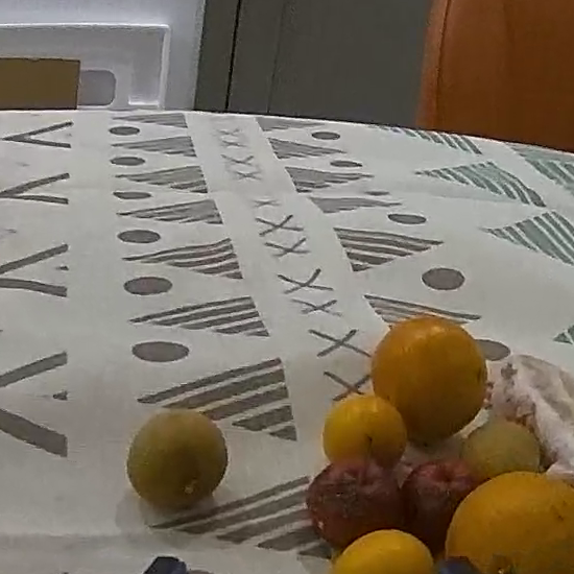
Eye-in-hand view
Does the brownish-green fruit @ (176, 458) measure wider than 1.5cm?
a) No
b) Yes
b
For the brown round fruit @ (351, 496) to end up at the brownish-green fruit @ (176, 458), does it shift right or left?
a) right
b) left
b
